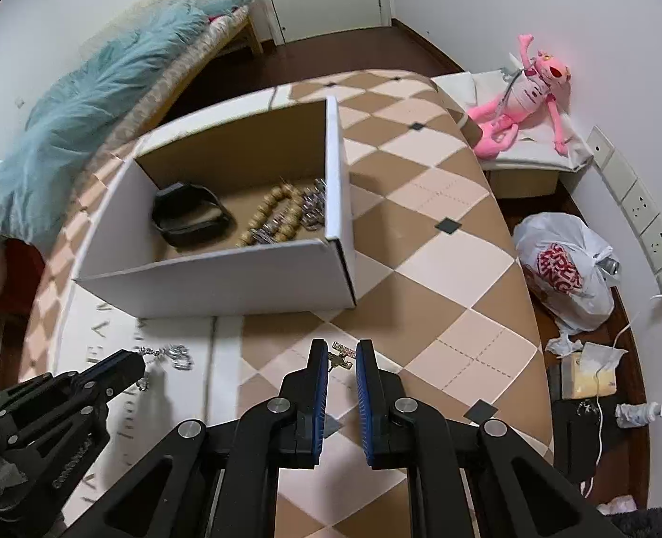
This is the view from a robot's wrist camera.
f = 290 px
(1) From this vantage point, how far off is pixel column 198, row 106?
Solution: 140.7 centimetres
(2) Taking 9 centimetres as the threshold, is pixel column 334, row 272 beyond it from the camera? Return a boolean.
Solution: true
(3) Which is closer to the camera if you compare pixel column 571, row 159 and pixel column 221, row 115?
Solution: pixel column 221, row 115
(4) Checking: how far is pixel column 147, row 82 from my camera right now?
Solution: 56.7 centimetres
(5) Pixel column 395, row 431 further away than pixel column 241, row 217? Return a boolean.
Solution: false
(6) how far between pixel column 221, row 115 and pixel column 198, row 106
Solution: 145.6 centimetres
